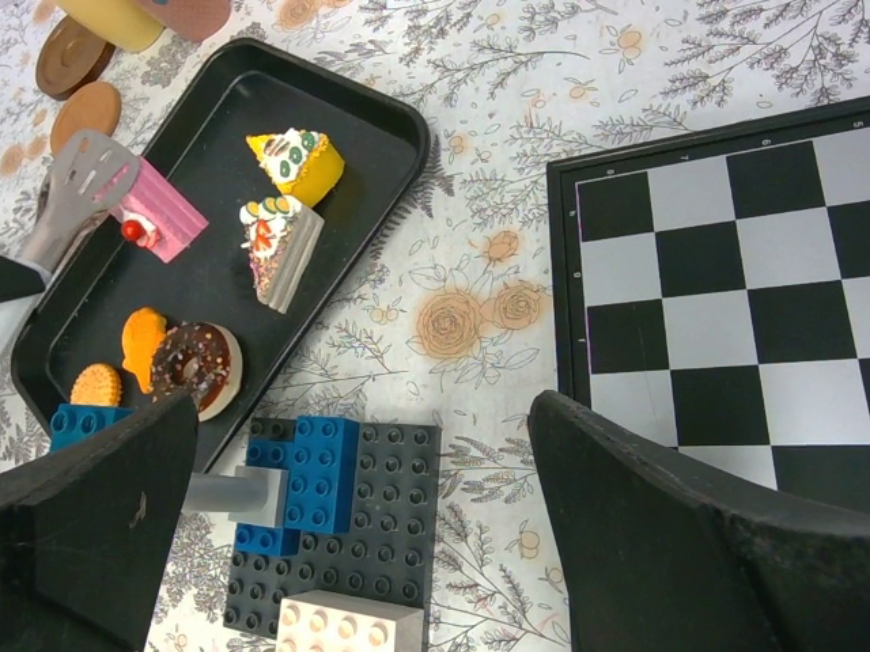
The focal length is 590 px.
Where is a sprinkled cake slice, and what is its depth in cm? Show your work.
Pixel: (282, 223)
Edge pixels: (254, 281), (292, 197)
Size in the image = √((292 - 254)² + (281 - 197)²) = 92 px
Physical size ≈ 6.1 cm
Depth = focal length × physical size / size in the image = 590 × 6.1 / 92 = 39.1 cm
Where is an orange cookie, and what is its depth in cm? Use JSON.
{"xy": [98, 381], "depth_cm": 45.1}
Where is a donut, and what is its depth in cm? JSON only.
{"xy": [197, 363], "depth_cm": 38.7}
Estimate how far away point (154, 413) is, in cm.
12.3
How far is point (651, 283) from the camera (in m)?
0.288
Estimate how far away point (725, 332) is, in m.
0.268
